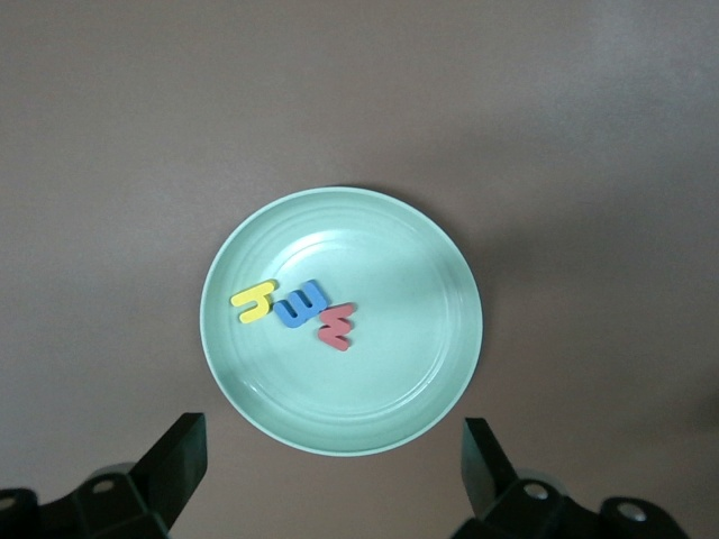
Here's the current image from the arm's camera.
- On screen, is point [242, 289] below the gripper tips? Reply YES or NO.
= NO
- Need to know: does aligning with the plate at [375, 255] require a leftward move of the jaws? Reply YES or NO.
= NO
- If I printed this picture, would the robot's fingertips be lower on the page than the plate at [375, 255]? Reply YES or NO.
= YES
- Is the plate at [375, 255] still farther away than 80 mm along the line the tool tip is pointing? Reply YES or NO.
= YES
